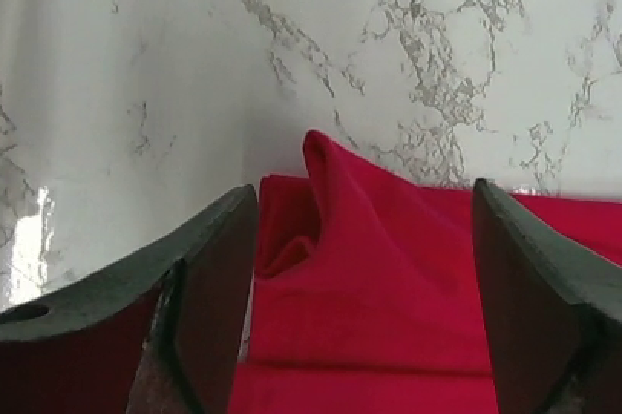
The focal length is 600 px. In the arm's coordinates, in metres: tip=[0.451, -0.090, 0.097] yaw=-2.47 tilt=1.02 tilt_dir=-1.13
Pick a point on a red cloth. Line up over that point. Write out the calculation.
Red cloth: pixel (365, 387)
Spot straight below the gripper: (295, 195)
Gap right in the image ~ 0.030 m
Gap up in the image ~ -0.073 m
Image right, in the arm's axes = (cos(yaw), sin(yaw)) = (cos(-2.47), sin(-2.47)) = (-0.783, -0.622)
Image up, in the arm's axes = (-sin(yaw), cos(yaw)) = (0.622, -0.783)
Move = gap right * image right + gap up * image up = 0.030 * (-0.783, -0.622) + (-0.073) * (0.622, -0.783) = (-0.069, 0.038) m
Target = tip + move = (0.451, -0.090) + (-0.069, 0.038) = (0.382, -0.052) m
Distance to move = sqrt((-0.069)**2 + 0.038**2) = 0.079 m
Lined up already (within 0.02 m)? 0.079 >= 0.02, so no
